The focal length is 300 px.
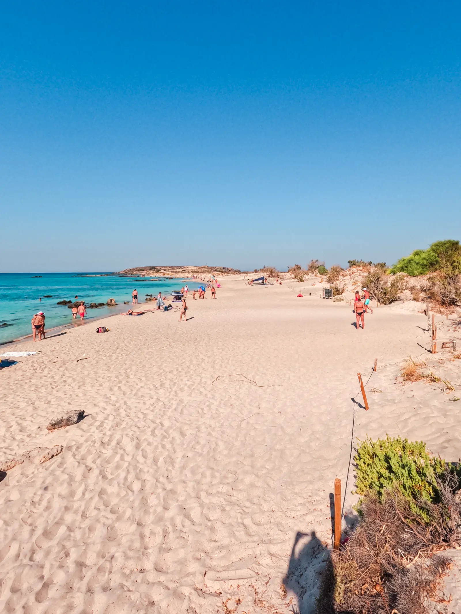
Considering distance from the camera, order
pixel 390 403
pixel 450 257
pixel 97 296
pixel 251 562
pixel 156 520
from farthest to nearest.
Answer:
1. pixel 97 296
2. pixel 450 257
3. pixel 390 403
4. pixel 156 520
5. pixel 251 562

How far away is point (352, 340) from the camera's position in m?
12.0

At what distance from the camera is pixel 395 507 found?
9.98ft

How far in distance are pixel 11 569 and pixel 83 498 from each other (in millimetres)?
1044

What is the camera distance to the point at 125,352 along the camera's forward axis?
38.1ft

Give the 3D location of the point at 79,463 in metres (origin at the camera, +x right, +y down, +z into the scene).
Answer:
(-2.53, 2.63, 5.02)

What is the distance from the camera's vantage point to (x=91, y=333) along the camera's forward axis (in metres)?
15.5

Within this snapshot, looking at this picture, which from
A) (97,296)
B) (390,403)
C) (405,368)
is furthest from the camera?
(97,296)

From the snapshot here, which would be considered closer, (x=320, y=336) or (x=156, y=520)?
(x=156, y=520)

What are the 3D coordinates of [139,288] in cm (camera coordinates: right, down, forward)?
(-1691, -335, 5541)

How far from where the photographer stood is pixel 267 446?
539cm

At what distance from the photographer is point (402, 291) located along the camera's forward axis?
70.9 feet

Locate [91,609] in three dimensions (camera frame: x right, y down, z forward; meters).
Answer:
(-1.36, 2.96, 2.92)

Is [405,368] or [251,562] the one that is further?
[405,368]

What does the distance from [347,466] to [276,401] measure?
2582 millimetres

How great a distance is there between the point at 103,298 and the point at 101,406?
33992 millimetres

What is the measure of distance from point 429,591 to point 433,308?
17.9m

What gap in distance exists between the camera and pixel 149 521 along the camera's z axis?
3.89m

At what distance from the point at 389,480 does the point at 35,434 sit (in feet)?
20.4

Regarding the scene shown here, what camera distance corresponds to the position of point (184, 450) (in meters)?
5.37

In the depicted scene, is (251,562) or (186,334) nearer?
(251,562)

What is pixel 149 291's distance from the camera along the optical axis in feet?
161

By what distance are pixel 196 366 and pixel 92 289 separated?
5296 cm
